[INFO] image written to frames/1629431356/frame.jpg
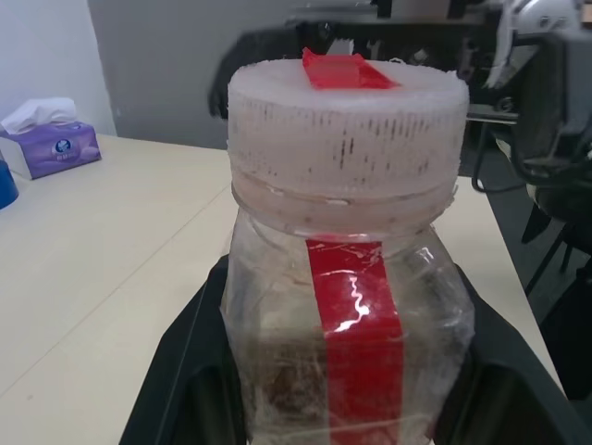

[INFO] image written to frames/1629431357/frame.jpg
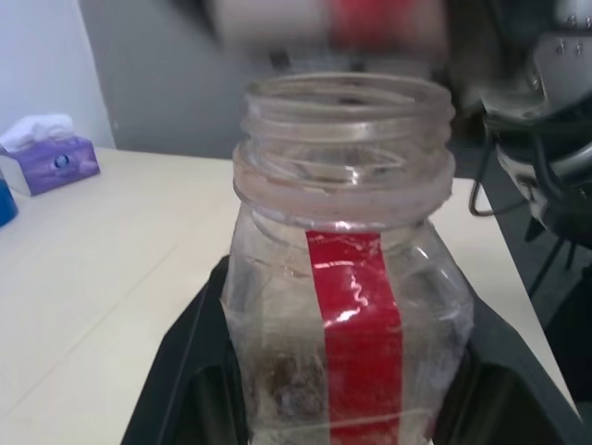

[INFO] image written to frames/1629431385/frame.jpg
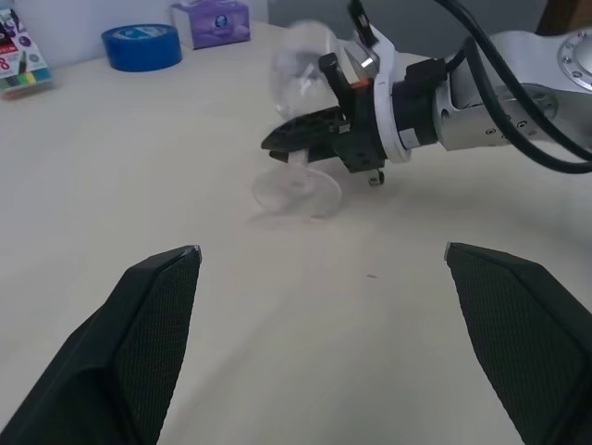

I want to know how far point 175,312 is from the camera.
Looks like 8.3cm.

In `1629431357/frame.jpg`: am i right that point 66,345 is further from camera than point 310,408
yes

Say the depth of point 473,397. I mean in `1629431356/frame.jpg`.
Depth: 6.2cm.

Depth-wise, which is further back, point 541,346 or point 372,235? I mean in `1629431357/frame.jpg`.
Looks like point 541,346.

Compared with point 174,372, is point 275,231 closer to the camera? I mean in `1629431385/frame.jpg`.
no

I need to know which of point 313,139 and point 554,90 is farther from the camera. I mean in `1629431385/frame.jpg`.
Point 313,139.

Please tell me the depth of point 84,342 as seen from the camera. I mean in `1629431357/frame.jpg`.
32.0cm or so.

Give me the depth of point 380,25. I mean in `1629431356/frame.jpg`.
That's 11.8cm.

